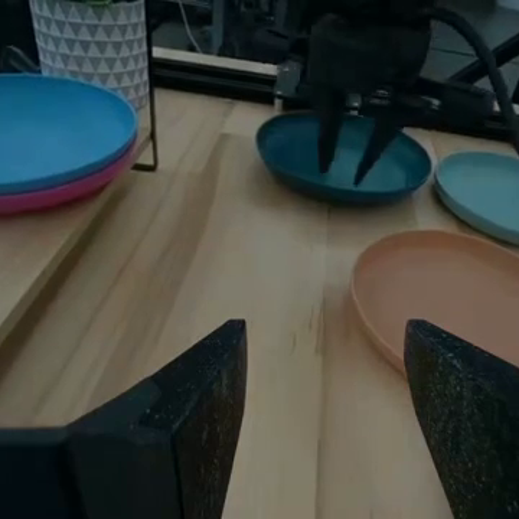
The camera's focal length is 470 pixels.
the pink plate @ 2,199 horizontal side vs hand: left
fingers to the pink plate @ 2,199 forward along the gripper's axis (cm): 20.2
